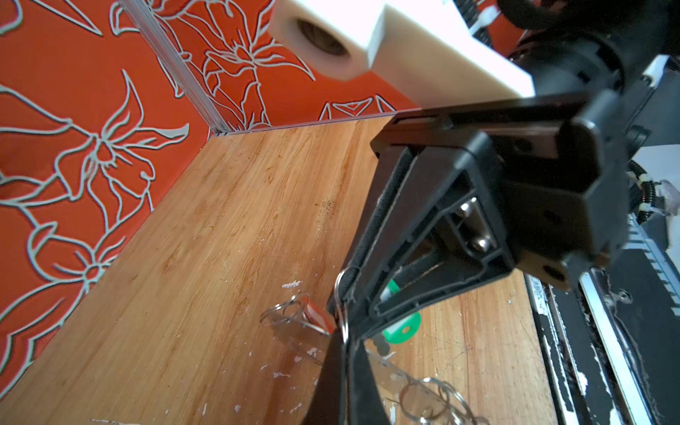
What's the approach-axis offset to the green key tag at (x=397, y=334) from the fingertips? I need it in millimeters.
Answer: 19
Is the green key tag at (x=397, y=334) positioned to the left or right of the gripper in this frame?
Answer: right
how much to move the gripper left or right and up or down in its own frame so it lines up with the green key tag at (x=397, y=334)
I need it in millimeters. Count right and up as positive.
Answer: 27, -23
